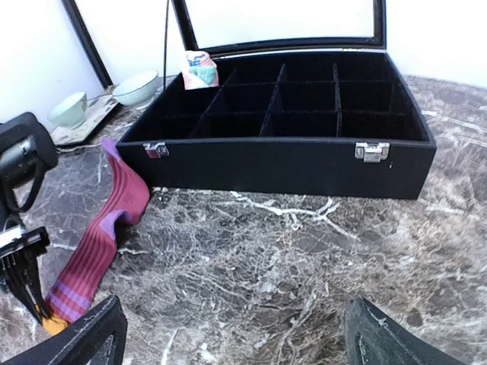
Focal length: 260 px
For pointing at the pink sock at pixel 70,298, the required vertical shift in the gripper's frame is down.
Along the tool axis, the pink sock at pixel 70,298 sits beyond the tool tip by 9.4 cm.
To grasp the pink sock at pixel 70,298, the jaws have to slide left.
